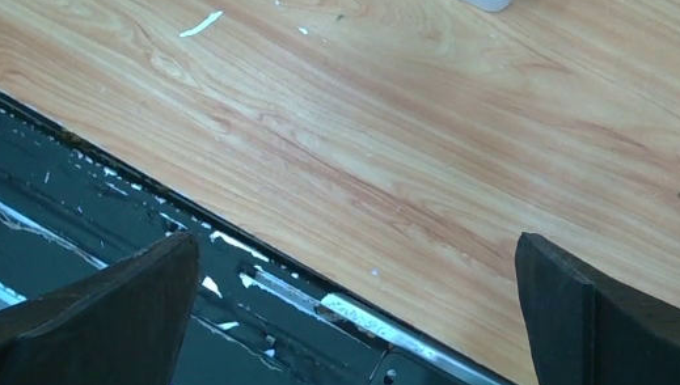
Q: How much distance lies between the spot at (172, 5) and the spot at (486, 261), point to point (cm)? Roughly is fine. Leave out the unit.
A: 27
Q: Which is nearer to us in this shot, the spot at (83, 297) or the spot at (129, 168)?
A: spot at (83, 297)
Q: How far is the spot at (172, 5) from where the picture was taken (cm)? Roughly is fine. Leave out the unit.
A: 38
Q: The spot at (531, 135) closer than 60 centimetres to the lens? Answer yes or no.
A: Yes.
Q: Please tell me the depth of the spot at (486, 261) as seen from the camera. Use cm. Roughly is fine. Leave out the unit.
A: 35
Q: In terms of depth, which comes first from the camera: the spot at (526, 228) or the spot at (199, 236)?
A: spot at (526, 228)
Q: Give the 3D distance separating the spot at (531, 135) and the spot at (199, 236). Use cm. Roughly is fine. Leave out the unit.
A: 23
